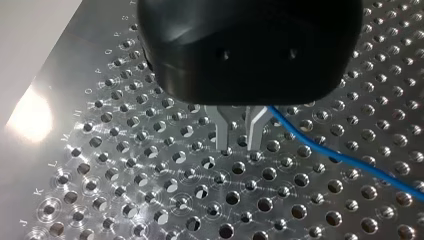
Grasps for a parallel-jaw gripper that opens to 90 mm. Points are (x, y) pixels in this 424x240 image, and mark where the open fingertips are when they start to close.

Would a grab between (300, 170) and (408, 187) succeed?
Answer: No

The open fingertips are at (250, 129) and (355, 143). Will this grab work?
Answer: Yes

